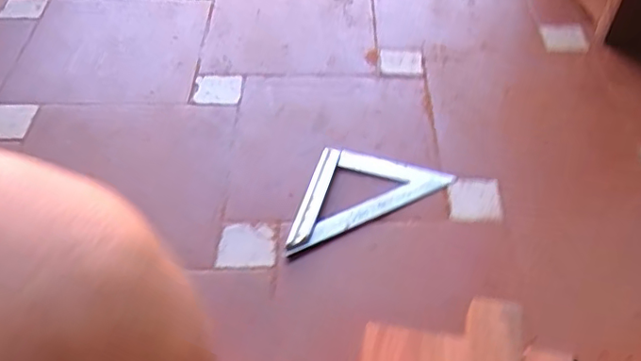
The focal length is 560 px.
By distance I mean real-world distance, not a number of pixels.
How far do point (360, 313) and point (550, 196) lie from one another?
1.107 feet

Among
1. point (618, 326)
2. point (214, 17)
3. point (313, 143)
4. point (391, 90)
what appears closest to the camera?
point (618, 326)

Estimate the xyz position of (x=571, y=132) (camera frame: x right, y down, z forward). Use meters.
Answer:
(0.406, -0.078, 0.890)

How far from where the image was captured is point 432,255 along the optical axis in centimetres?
71.5

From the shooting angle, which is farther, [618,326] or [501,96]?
[501,96]

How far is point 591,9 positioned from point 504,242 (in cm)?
58.7

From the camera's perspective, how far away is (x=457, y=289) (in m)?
0.695

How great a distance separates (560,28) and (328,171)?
1.754ft

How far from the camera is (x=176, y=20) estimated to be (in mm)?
1013

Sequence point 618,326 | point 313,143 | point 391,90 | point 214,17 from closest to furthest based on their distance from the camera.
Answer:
1. point 618,326
2. point 313,143
3. point 391,90
4. point 214,17

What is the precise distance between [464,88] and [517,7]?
206 mm

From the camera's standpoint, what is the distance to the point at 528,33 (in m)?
0.976

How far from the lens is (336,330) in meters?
0.670

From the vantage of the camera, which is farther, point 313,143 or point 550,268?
point 313,143

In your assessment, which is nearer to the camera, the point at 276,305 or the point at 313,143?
the point at 276,305

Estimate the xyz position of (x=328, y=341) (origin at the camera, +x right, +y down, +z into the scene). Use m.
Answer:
(0.010, 0.191, 0.665)

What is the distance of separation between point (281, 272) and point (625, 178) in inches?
20.57

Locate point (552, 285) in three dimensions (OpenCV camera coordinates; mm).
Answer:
(292, 131, 688)

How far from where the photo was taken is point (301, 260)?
70.2 centimetres

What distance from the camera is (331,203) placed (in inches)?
29.31

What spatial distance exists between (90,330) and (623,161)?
0.863 meters

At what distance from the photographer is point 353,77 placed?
907 mm

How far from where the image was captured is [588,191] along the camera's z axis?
2.624ft
